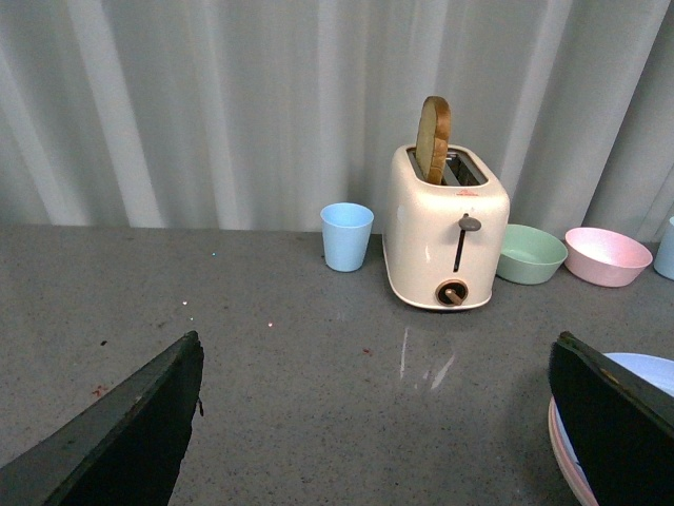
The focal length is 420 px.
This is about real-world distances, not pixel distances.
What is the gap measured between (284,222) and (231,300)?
0.754 feet

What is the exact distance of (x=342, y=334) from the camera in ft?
1.695

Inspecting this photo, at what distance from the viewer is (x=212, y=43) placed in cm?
56.8

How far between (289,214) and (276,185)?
2.23 inches

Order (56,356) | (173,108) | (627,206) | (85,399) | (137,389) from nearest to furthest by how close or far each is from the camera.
(137,389) < (85,399) < (56,356) < (173,108) < (627,206)

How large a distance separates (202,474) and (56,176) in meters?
0.559

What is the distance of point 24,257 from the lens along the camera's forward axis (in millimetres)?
652

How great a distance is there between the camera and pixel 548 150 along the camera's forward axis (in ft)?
2.245

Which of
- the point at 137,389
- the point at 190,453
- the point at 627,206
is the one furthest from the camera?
the point at 627,206

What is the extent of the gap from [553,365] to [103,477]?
3.66 inches

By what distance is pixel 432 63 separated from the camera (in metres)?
0.599

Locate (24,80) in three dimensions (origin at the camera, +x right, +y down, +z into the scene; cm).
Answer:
(-44.7, -25.6, 59.7)

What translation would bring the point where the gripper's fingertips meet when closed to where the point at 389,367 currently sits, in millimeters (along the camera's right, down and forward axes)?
(50, 100, 371)

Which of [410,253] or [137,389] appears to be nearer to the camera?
[137,389]

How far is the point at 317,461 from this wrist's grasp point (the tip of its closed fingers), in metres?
0.315

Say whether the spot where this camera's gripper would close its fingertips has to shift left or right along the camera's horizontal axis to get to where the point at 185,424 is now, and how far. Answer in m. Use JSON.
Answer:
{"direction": "left", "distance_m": 0.041}

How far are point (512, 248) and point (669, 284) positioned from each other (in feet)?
0.751

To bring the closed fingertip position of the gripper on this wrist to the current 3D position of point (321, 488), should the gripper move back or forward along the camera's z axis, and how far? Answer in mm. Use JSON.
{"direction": "forward", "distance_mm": 249}

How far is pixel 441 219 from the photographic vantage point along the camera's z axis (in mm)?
478

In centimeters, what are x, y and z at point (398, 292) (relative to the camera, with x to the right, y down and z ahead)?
(8.3, 4.4, 56.1)

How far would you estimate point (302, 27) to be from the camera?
573mm

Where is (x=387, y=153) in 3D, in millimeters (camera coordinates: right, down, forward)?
(82, -172, 685)

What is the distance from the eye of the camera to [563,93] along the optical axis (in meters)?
0.635

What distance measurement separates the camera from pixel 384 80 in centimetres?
62.8

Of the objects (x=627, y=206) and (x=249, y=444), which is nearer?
(x=249, y=444)

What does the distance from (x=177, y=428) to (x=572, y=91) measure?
0.724 meters

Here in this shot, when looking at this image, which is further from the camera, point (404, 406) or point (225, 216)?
point (225, 216)
